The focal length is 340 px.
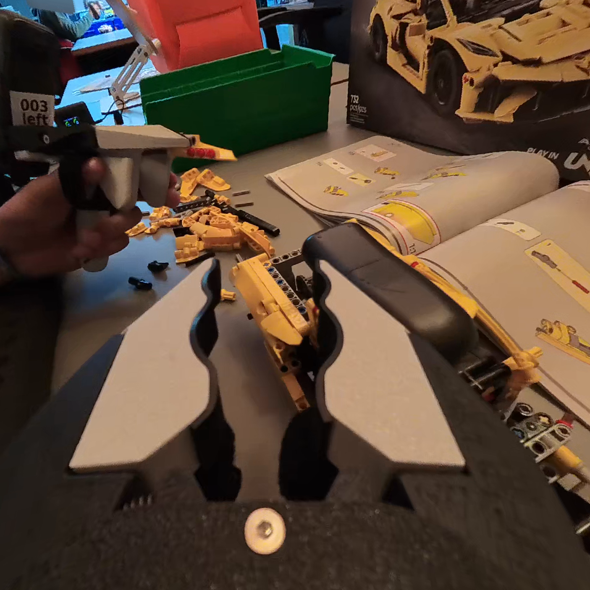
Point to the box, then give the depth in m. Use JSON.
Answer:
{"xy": [514, 25], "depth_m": 0.345}

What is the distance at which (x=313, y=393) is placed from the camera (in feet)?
0.72

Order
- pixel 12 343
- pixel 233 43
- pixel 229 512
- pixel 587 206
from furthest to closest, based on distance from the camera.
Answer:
pixel 233 43, pixel 587 206, pixel 12 343, pixel 229 512

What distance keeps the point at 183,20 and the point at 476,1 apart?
77.3cm

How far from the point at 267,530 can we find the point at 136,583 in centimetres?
1.9

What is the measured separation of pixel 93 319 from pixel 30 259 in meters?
0.08

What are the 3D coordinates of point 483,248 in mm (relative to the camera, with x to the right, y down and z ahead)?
(139, -34, 263)

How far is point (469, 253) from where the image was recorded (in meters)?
0.26

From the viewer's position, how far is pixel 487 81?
382mm

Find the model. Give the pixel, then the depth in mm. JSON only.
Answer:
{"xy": [274, 313], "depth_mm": 212}

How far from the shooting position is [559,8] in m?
0.32

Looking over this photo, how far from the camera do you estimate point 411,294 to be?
0.16m

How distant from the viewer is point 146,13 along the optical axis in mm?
840

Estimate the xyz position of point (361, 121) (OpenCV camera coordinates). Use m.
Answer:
(0.103, -0.273, 0.544)

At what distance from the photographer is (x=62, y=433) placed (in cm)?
6.4

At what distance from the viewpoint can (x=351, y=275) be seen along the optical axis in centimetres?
17.5

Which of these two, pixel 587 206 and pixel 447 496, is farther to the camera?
pixel 587 206

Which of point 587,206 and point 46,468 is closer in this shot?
point 46,468

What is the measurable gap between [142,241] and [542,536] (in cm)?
40.4
